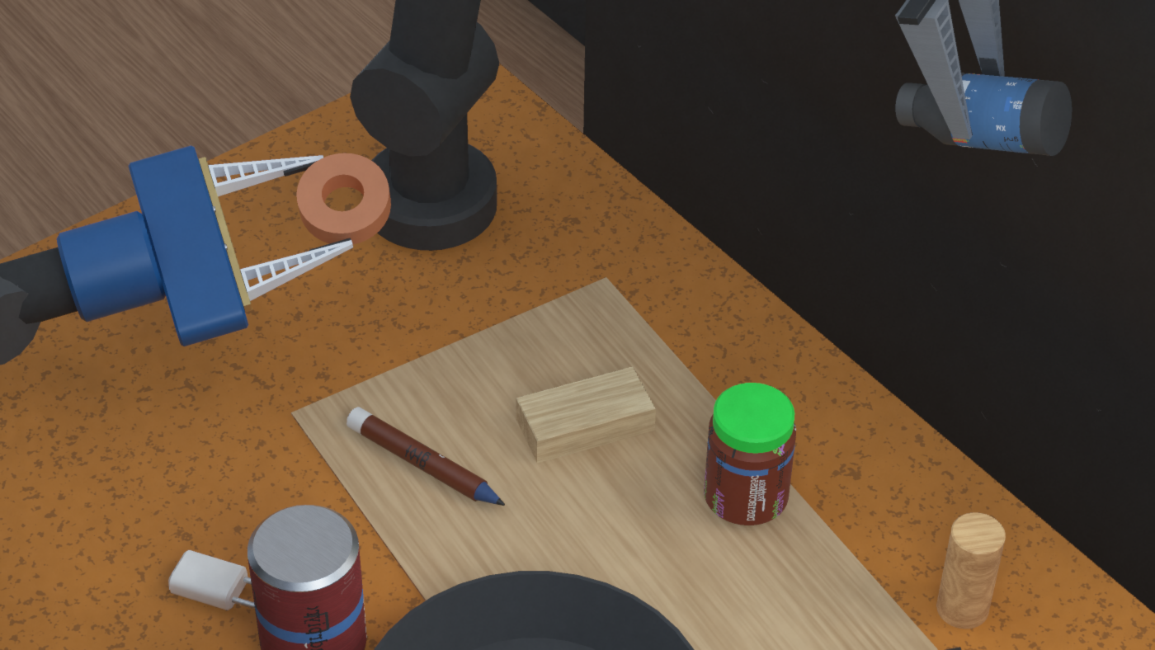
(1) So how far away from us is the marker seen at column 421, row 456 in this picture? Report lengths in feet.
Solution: 5.7 feet
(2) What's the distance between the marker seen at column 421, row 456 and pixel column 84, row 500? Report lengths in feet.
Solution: 0.8 feet
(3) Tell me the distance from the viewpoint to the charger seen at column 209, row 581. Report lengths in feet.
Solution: 5.4 feet
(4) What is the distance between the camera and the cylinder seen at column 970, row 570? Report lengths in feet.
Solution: 5.3 feet
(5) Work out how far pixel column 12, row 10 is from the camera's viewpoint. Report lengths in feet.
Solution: 10.7 feet
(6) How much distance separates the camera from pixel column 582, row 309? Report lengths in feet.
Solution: 6.1 feet
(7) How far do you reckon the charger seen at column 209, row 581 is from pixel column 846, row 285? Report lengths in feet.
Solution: 2.2 feet
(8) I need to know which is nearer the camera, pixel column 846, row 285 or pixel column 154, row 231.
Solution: pixel column 154, row 231
